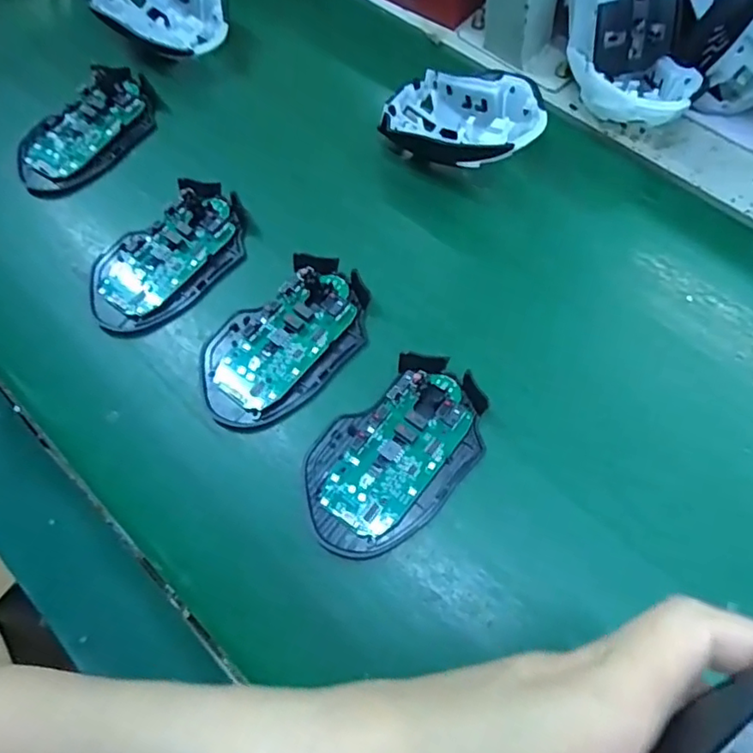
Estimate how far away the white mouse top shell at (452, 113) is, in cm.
40.1
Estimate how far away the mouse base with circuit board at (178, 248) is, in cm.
38.0
